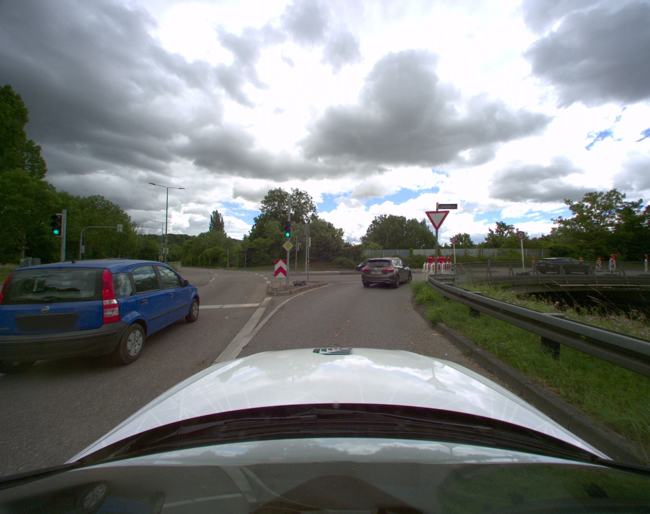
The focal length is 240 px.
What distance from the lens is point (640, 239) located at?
31.7 m

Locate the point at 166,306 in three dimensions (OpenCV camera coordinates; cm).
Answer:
(-303, 94, 454)

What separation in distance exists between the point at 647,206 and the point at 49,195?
6712cm

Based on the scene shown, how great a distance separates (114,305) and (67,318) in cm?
48

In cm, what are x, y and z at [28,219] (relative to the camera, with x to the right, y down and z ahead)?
(-2773, -325, 2239)

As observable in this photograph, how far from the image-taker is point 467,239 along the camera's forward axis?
74164 millimetres

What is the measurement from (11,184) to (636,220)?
6765 cm

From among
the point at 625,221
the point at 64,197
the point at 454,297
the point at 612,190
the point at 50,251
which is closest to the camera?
the point at 454,297

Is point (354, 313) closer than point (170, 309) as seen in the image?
No

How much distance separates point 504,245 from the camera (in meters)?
36.7

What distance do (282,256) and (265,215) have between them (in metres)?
18.6

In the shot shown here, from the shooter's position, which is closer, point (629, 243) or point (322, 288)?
point (322, 288)

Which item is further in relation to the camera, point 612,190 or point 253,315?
point 612,190

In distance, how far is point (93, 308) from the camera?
3.16m

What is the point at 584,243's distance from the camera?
108 ft

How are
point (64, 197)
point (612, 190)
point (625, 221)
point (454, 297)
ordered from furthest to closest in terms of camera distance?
point (612, 190)
point (625, 221)
point (64, 197)
point (454, 297)

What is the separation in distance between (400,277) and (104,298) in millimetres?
11231

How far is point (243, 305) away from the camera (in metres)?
7.93

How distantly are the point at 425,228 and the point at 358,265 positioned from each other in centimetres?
2942

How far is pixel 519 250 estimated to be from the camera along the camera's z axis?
33.7 m

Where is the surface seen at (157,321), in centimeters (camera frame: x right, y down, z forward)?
(-298, 112, 422)

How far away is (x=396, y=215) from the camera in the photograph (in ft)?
195

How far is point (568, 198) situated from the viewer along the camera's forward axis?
118ft
